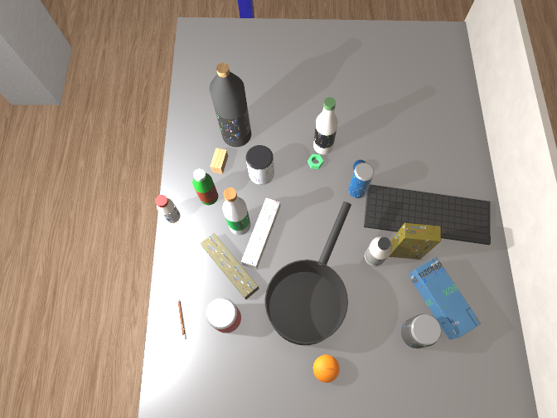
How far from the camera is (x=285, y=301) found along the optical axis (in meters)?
1.18

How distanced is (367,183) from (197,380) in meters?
0.66

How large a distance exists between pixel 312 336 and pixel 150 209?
50.81 inches

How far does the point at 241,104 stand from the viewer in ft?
3.83

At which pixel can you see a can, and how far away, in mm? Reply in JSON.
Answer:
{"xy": [360, 180], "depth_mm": 1165}

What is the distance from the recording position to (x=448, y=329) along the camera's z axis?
111.5cm

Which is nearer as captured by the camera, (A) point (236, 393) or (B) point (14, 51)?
(A) point (236, 393)

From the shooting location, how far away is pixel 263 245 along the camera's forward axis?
1.20 meters

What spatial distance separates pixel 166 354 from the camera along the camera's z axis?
3.768ft

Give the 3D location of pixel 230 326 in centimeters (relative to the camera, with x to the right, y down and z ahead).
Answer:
(-11.4, 27.7, 106.8)

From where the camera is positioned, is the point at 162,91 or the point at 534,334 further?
the point at 162,91

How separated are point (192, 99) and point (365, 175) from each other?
606mm

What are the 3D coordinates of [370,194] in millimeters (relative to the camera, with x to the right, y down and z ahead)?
(264, -42, 1272)

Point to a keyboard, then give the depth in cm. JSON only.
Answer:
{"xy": [428, 210], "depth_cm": 125.2}

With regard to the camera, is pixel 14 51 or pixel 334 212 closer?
pixel 334 212

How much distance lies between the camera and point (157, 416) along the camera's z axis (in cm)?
109.9

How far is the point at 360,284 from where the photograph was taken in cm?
119.7

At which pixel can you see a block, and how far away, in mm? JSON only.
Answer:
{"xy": [219, 161], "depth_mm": 1292}

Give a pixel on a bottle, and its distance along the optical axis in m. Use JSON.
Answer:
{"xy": [326, 128], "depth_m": 1.198}

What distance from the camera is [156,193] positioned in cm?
221.5

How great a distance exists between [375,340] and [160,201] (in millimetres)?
656
